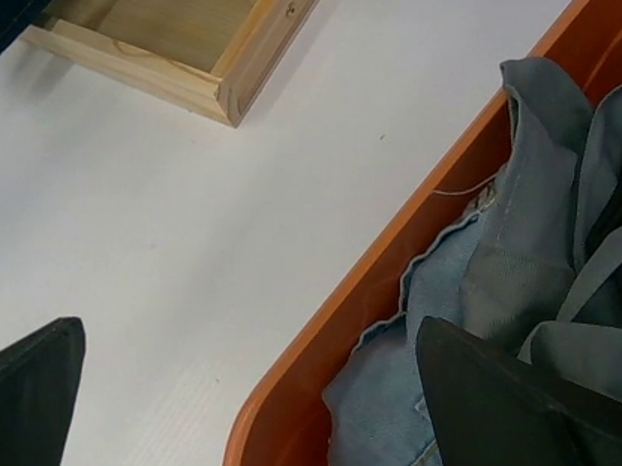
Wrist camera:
### Along the viewing direction, how far away is the point at x=403, y=83?
I'd estimate 482 millimeters.

### Range to the point at x=144, y=140?
The depth is 524 millimeters.

### Is it the point at x=445, y=54 or the point at x=57, y=381 that's farther from the camera?
The point at x=445, y=54 is the more distant one.

### camera-to-point at x=290, y=56 minus camera-to-point at x=472, y=397?
Looks like 404 millimeters.

### Work out how far the point at x=14, y=448 is from the camera's viewpoint.
It's 100 millimeters away.

### Not the pixel distance, the real one: how far is the point at x=144, y=140 from the point at x=57, y=381?
428 millimeters or so.

